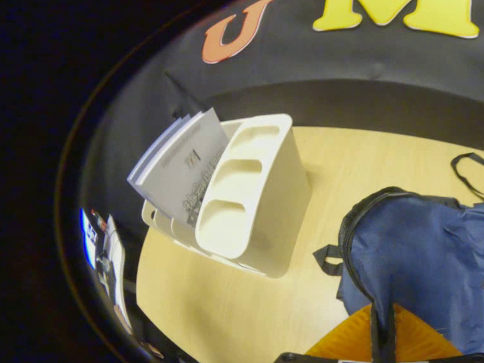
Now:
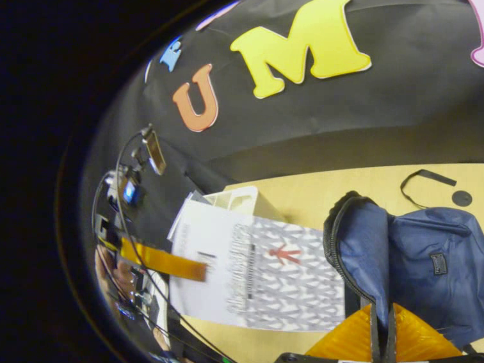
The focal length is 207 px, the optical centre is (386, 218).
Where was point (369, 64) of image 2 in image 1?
[475, 35]
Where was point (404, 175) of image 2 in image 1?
[453, 154]
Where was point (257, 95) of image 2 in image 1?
[317, 26]
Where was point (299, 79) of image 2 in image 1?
[384, 21]
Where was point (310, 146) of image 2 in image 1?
[356, 95]
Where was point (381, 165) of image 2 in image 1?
[427, 137]
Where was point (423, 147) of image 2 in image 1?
[481, 130]
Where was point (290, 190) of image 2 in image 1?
[308, 144]
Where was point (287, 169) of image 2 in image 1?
[307, 119]
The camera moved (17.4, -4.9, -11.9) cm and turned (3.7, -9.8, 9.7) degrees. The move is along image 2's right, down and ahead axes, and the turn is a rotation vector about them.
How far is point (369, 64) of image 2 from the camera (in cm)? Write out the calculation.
Same point in image 1: (475, 35)
Lens distortion: too large to triangulate
Depth: about 32.1 cm
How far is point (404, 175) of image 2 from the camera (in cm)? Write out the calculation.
Same point in image 1: (453, 154)
Lens distortion: too large to triangulate
Depth: about 59.1 cm
